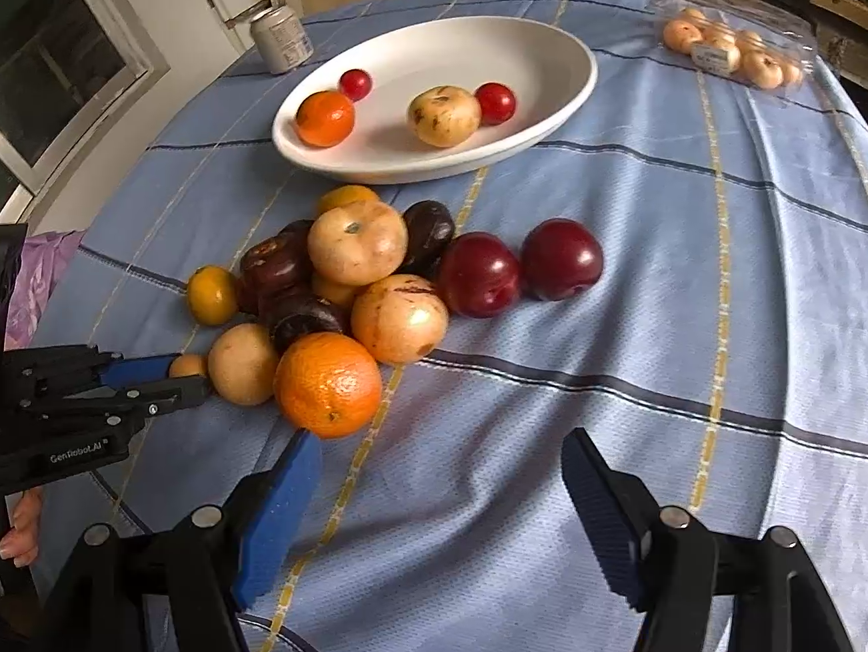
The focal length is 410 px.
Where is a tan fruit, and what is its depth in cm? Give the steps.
Position in the image: (359, 242)
Edges: (311, 259), (406, 228)
Span in the image = sqrt((406 - 311)**2 + (259 - 228)**2) = 100 px
True span ~ 4.5 cm
Distance = focal length * true span / span in the image = 410 * 4.5 / 100 = 18.4 cm
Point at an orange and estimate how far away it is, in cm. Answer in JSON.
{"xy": [329, 384], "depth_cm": 15.9}
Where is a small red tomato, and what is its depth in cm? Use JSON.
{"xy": [496, 98], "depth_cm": 23.7}
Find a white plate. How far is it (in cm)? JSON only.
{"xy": [551, 74], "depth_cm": 27.2}
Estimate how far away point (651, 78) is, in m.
0.27
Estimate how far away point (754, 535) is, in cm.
12.2
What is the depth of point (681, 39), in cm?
27.0
